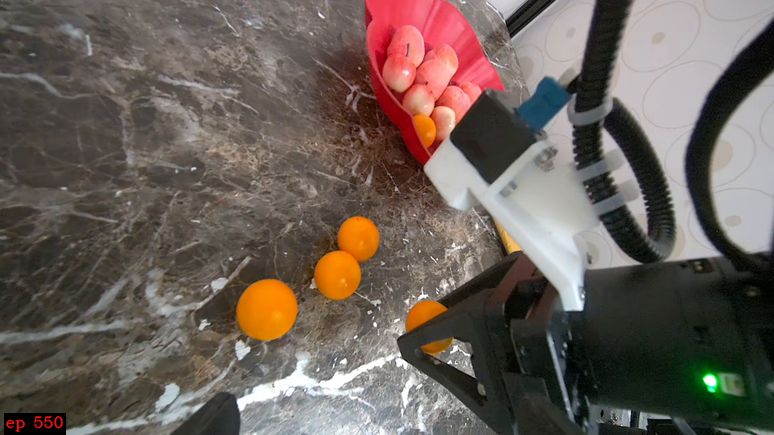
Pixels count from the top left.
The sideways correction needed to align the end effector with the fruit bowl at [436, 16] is 75 mm right.
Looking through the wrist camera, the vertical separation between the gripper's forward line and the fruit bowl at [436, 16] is 166 mm up.
